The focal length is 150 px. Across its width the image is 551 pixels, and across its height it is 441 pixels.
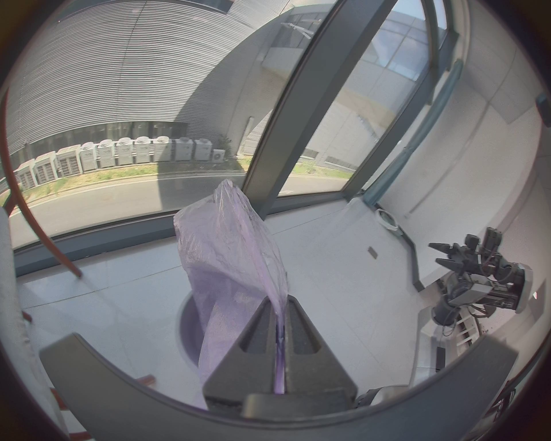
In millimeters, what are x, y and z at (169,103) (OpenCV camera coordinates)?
(-292, -323, 287)

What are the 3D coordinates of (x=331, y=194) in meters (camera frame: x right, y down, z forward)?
(0.583, -0.276, 1.506)

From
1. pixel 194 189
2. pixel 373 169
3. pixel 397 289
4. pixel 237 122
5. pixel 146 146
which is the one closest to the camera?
pixel 146 146

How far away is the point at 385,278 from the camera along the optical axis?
40.42 inches

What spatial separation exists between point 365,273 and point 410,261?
140.9cm

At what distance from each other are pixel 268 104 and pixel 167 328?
818mm

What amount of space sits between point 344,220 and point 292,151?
1.081m

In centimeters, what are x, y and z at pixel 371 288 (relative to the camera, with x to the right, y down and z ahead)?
(65.1, 46.0, 85.6)

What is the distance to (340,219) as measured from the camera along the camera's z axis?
4.362 feet

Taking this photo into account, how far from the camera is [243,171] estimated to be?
25.46 inches

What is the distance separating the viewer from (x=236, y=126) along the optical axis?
46.8 cm

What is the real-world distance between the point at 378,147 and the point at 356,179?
45.5 cm

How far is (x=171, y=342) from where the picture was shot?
0.306 m

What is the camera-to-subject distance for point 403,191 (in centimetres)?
203.9

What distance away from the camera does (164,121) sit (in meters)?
0.316

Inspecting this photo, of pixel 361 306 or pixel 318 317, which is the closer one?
pixel 318 317

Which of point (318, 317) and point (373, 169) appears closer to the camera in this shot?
point (318, 317)

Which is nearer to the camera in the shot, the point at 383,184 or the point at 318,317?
the point at 318,317

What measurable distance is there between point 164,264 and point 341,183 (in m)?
1.715

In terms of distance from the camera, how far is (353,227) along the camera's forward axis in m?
1.355

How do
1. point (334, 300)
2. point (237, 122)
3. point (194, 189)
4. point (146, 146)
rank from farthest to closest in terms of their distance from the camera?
point (334, 300)
point (194, 189)
point (237, 122)
point (146, 146)

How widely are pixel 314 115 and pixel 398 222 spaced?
276.1 cm

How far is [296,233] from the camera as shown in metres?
0.901
